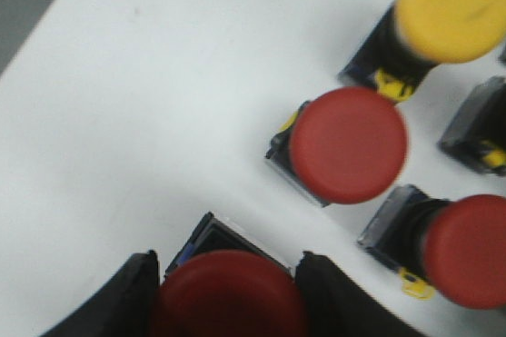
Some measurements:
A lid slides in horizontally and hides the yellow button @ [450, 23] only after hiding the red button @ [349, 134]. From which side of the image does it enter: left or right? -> left
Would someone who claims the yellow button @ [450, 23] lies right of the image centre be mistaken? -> no
